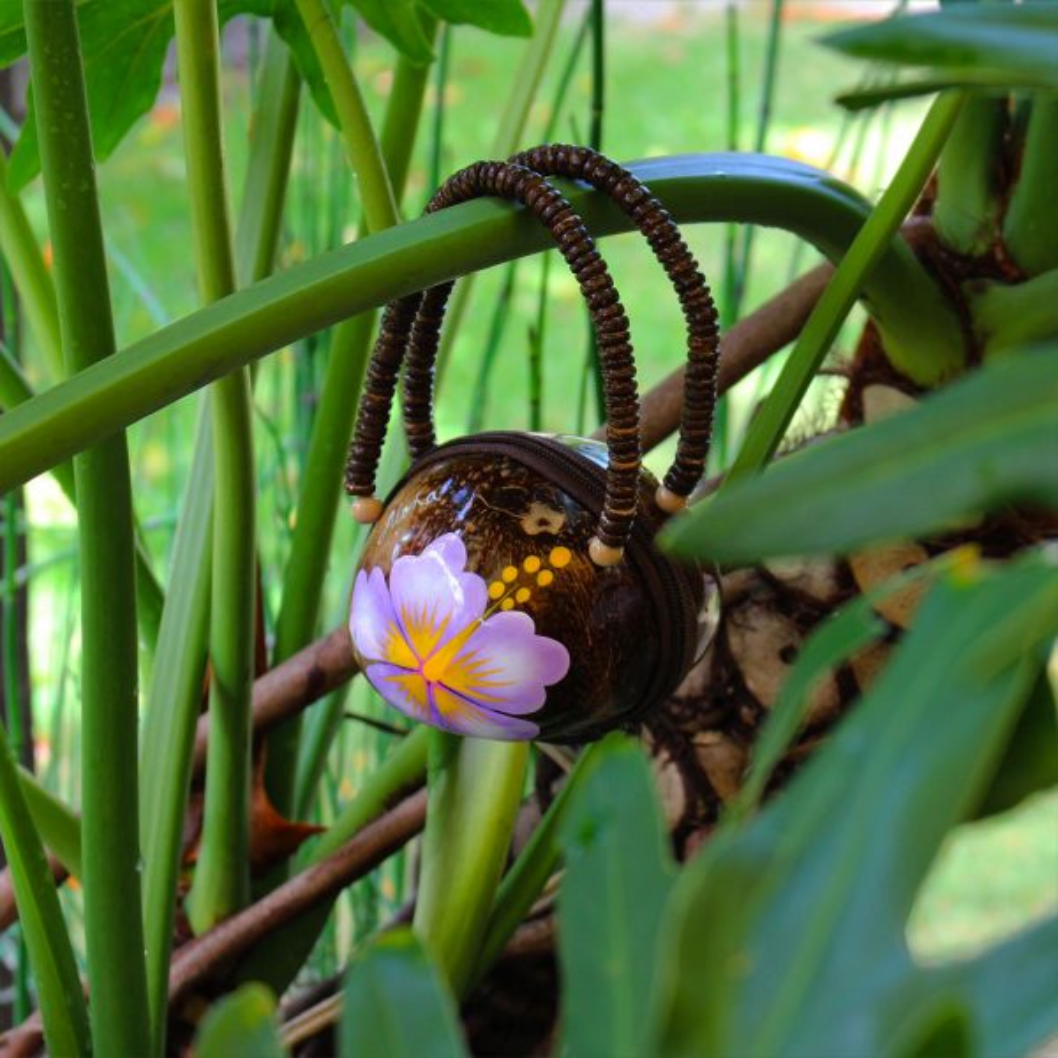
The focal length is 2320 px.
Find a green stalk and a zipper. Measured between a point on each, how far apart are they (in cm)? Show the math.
Green stalk: pixel (191, 556), depth ≈ 103.2 cm
Zipper: pixel (637, 551), depth ≈ 79.1 cm
Difference in the image plane ≈ 18.7 cm
Depth difference = 103.2 - 79.1 = 24.1 cm
Straight-line distance = √(difference in the image plane² + depth difference²) = √(18.7² + 24.1²) = 30.5 cm
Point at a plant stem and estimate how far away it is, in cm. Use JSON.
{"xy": [334, 443], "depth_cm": 105.5}
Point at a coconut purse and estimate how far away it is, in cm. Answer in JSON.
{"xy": [531, 512], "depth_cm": 78.8}
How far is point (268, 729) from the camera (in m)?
1.089
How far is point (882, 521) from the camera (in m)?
0.484
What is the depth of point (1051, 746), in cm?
74.7
